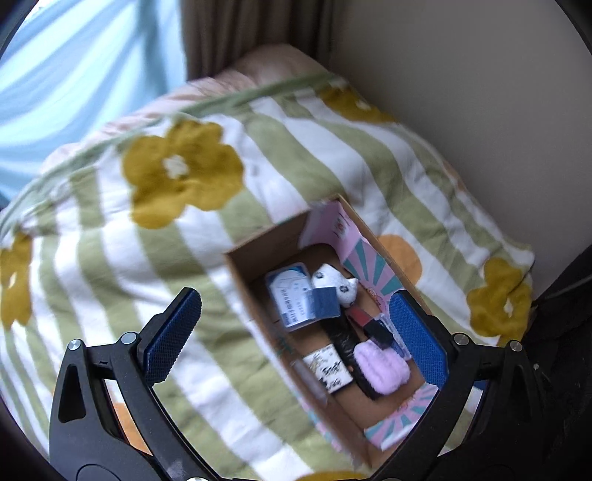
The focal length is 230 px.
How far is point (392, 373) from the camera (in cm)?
21.7
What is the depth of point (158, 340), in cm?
6.8
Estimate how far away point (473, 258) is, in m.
0.379
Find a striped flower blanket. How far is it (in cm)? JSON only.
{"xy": [184, 173], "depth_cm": 38.1}
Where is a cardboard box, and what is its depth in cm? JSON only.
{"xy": [255, 281], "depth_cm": 33.0}
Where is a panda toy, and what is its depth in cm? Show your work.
Pixel: (335, 279)
Edges: (316, 270), (356, 297)
Size in the image = sqrt((356 - 316)^2 + (297 - 270)^2) = 48 px
Real size ≈ 7.0 cm
Distance from the camera = focal length * real size / size in the image = 230 * 7.0 / 48 = 33.5 cm
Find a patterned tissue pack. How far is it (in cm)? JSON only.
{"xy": [328, 366], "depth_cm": 26.0}
